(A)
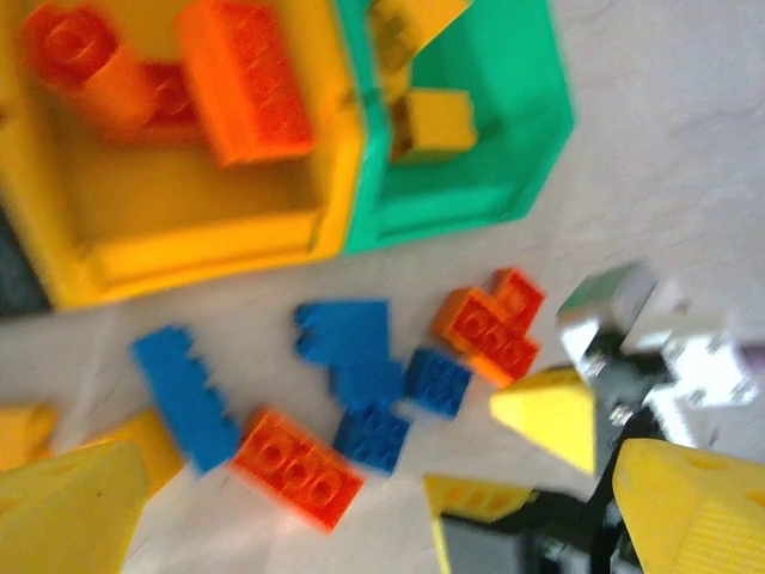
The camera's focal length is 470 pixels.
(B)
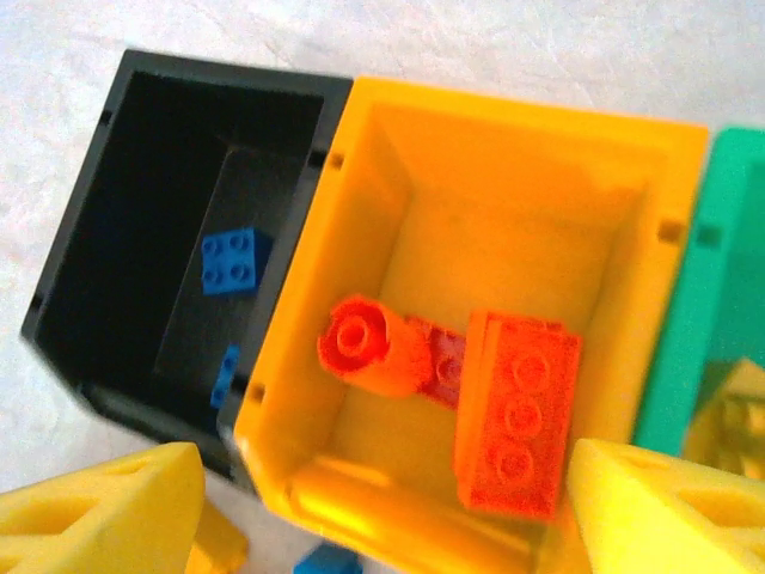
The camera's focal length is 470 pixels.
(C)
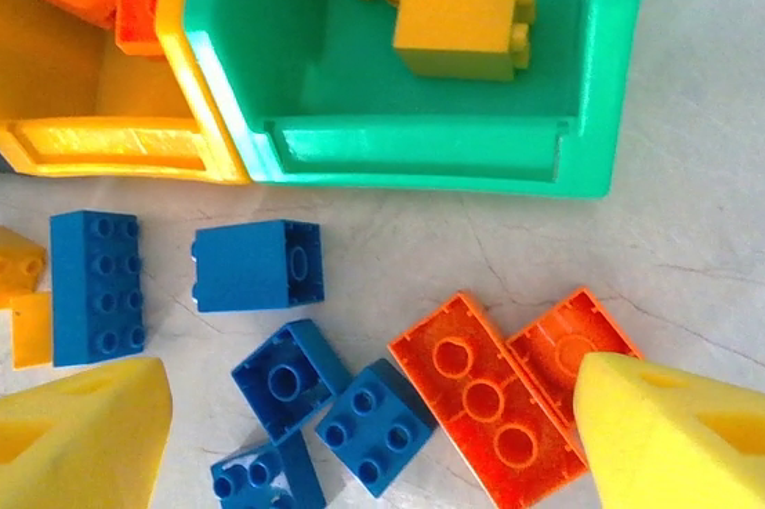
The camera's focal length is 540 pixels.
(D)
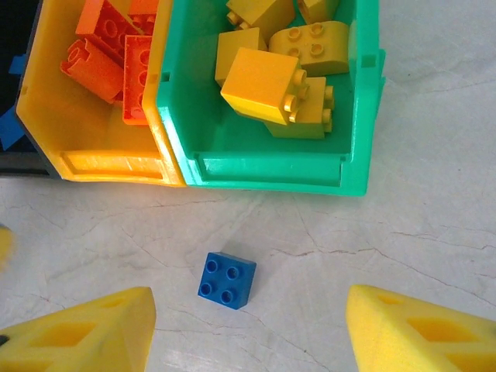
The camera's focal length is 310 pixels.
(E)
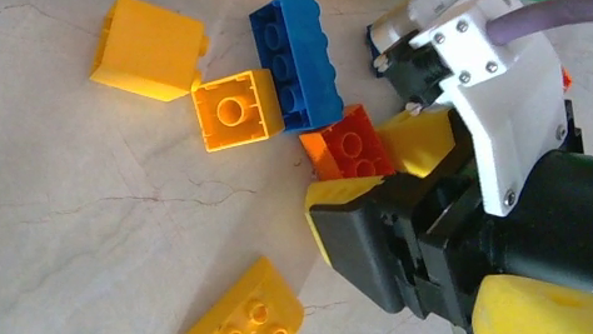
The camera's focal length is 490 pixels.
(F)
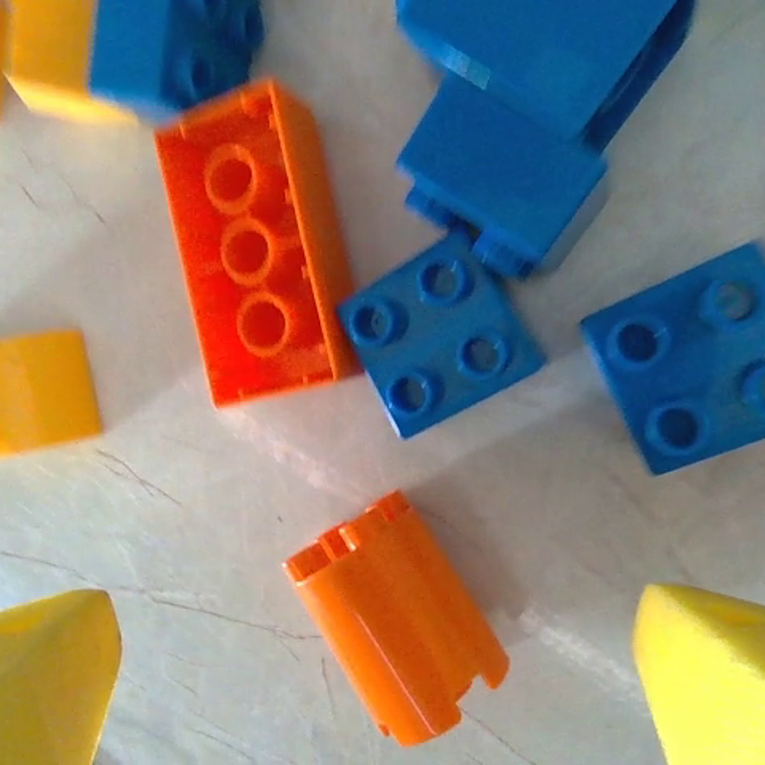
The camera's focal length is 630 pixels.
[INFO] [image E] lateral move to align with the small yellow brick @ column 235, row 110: right: 0.5 centimeters
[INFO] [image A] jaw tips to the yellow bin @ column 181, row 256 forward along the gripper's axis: 11.0 centimeters
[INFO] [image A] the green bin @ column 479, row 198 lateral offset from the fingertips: right: 5.5 centimeters
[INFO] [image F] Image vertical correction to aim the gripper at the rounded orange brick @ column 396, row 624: down
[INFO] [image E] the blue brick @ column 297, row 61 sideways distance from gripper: right: 3.3 centimeters
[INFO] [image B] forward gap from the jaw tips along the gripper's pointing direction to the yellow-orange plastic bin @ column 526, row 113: 9.9 centimeters
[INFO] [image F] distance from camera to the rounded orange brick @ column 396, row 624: 12.5 centimeters
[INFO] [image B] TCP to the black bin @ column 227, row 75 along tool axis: 14.9 centimeters
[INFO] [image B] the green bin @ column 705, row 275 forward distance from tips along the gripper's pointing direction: 5.4 centimeters
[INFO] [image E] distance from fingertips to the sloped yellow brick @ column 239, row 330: 13.7 centimeters
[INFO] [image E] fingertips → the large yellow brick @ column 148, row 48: 12.9 centimeters
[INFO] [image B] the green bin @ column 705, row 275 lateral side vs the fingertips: right
